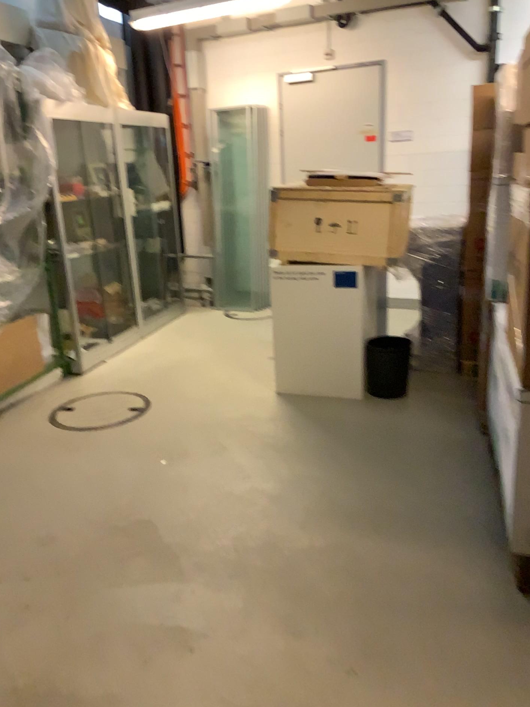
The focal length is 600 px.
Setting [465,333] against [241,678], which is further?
[465,333]

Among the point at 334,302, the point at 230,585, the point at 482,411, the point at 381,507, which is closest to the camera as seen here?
the point at 230,585

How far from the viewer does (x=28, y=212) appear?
4234mm

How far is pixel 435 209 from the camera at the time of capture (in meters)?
4.09

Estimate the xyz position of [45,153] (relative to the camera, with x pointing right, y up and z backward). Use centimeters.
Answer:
(-157, 143, -426)

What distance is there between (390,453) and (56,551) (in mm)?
1705

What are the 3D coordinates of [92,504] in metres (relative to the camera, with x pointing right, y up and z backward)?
(-0.82, -0.71, -2.85)

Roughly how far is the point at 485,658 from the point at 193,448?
74.4 inches

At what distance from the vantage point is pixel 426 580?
2.23 metres

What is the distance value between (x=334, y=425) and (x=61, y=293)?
2.37 metres

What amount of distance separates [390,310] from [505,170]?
5.86 ft

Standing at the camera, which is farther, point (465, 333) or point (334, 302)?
point (465, 333)

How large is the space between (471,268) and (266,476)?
200 centimetres

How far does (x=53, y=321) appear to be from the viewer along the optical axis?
14.9ft

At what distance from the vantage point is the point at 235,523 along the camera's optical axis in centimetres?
262

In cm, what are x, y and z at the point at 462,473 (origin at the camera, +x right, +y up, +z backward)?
(97, -59, -295)

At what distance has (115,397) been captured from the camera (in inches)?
162

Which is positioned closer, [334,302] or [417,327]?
[334,302]

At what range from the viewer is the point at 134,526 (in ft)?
8.66

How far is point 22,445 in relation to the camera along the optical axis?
3.50 m

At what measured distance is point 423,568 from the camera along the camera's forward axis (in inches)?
90.1

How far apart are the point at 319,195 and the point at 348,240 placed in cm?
32

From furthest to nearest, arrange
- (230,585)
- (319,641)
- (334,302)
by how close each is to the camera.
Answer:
(334,302), (230,585), (319,641)
